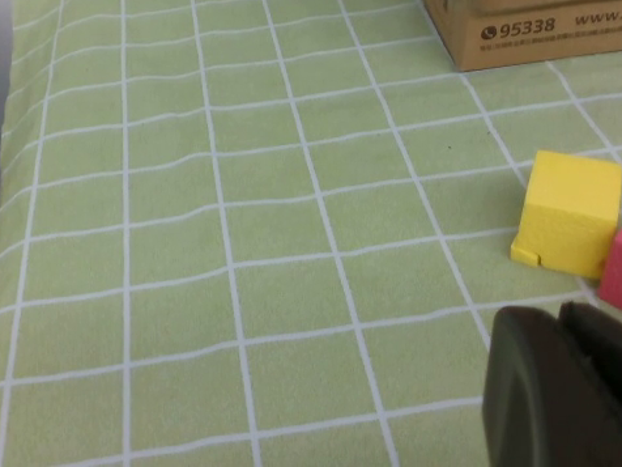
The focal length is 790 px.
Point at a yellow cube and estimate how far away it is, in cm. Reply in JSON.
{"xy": [570, 213], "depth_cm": 32.7}
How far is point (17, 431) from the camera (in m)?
0.315
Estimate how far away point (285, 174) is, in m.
0.414
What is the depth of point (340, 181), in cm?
40.6
